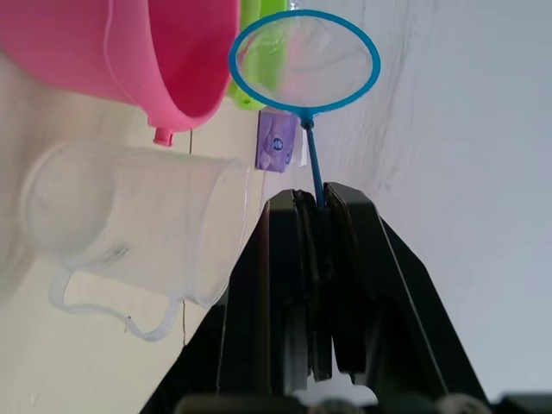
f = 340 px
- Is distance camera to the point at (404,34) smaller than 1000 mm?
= yes
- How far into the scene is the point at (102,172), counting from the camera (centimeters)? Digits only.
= 18.6
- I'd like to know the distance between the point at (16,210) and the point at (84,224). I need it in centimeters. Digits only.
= 3.6
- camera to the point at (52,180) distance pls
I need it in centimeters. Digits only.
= 18.7
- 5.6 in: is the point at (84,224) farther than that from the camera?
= yes
